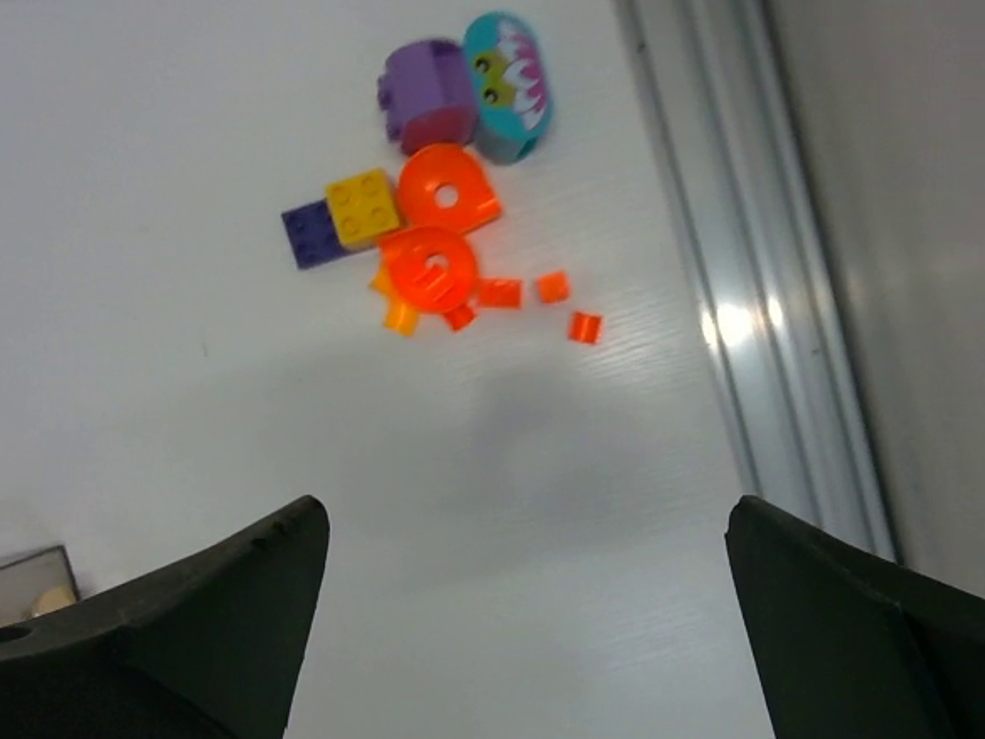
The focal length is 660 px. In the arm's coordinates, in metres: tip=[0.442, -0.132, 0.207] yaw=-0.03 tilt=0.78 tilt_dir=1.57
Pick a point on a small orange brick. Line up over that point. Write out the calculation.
Small orange brick: pixel (499, 293)
Spot straight below the gripper: (544, 425)
Gap right in the picture ≈ -0.022 m
Gap up in the picture ≈ 0.071 m
Picture right, in the arm's axes = (cos(yaw), sin(yaw)) = (cos(-0.03), sin(-0.03)) = (1.000, -0.030)
Picture up, in the arm's axes = (-sin(yaw), cos(yaw)) = (0.030, 1.000)
Move = gap right × picture right + gap up × picture up = -0.022 × (1.000, -0.030) + 0.071 × (0.030, 1.000) = (-0.020, 0.072) m
Goal = tip + move = (0.442, -0.132) + (-0.020, 0.072) = (0.422, -0.060) m
Length of the move = √((-0.020)² + 0.072²) = 0.075 m
Lined up before moving (within 0.02 m)? 0.075 ≥ 0.02, so no
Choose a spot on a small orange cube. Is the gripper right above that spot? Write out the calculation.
Small orange cube: pixel (585, 329)
Spot straight below the gripper: (544, 425)
Gap right in the picture ≈ 0.023 m
Gap up in the picture ≈ 0.053 m
Picture right, in the arm's axes = (cos(yaw), sin(yaw)) = (cos(-0.03), sin(-0.03)) = (1.000, -0.030)
Picture up, in the arm's axes = (-sin(yaw), cos(yaw)) = (0.030, 1.000)
Move = gap right × picture right + gap up × picture up = 0.023 × (1.000, -0.030) + 0.053 × (0.030, 1.000) = (0.025, 0.052) m
Goal = tip + move = (0.442, -0.132) + (0.025, 0.052) = (0.467, -0.080) m
Length of the move = √(0.025² + 0.052²) = 0.058 m
Lined up (within 0.02 m)? 0.058 ≥ 0.02, so no
